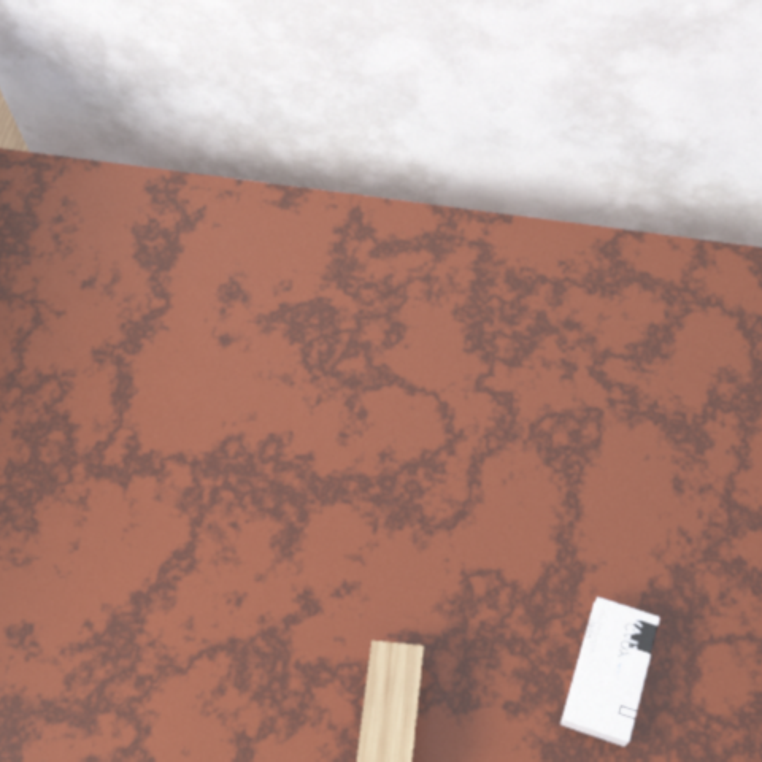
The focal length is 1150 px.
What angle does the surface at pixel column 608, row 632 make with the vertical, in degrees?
90
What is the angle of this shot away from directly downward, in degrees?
27
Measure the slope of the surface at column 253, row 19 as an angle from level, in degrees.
90
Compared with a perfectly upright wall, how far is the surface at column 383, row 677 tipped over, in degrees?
90
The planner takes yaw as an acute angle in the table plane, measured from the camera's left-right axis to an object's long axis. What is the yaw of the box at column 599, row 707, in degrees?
70
